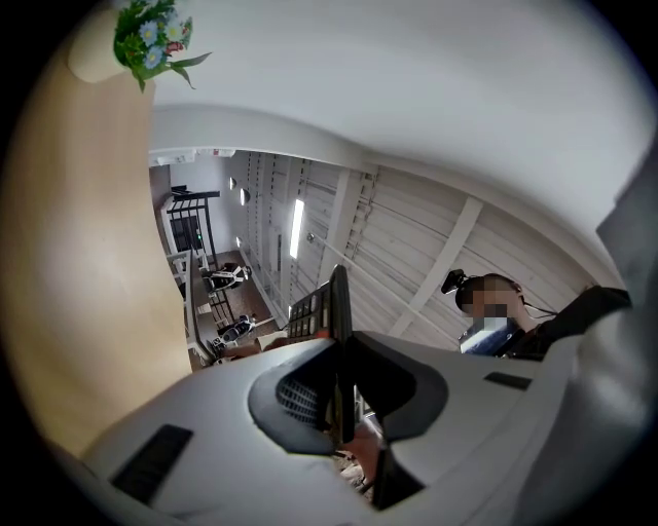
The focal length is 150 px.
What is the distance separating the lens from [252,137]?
33.75 inches

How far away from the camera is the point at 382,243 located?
7.309 feet

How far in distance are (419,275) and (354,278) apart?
4.075 feet

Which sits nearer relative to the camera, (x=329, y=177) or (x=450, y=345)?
(x=450, y=345)

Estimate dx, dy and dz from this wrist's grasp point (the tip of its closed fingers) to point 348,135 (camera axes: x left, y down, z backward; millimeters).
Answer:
(-55, -1089, -990)

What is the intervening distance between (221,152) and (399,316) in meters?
3.248

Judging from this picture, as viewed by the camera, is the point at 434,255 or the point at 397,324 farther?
the point at 397,324

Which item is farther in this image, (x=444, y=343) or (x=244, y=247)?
(x=244, y=247)

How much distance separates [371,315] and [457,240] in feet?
6.554

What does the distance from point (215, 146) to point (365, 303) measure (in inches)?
114.69

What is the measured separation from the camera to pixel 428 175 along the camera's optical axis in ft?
4.074

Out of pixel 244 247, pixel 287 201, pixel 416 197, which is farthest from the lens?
pixel 244 247

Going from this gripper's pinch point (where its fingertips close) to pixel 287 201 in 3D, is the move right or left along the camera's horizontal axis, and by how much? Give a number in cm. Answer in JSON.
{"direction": "left", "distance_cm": 122.1}

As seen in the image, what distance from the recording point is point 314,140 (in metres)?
1.168

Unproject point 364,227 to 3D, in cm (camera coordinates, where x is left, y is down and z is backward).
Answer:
(-37.9, -48.2, -239.4)

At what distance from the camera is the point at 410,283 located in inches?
80.16

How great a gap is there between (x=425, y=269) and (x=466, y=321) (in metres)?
0.845

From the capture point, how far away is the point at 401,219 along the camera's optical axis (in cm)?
192.1

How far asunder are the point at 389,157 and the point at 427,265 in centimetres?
135.8

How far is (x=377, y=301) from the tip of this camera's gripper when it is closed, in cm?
263.8

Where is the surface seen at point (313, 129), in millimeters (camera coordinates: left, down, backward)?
(234, -1097, -1091)

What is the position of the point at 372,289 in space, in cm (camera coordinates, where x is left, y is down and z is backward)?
(-55.3, 53.5, -258.9)

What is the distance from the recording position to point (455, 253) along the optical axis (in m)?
1.311

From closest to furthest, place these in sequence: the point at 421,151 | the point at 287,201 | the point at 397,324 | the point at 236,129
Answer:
1. the point at 236,129
2. the point at 421,151
3. the point at 397,324
4. the point at 287,201

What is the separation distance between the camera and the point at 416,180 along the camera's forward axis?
5.348 ft

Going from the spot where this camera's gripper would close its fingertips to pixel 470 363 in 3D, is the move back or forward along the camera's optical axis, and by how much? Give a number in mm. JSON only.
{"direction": "back", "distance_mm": 64}

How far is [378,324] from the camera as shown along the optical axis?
8.741 ft
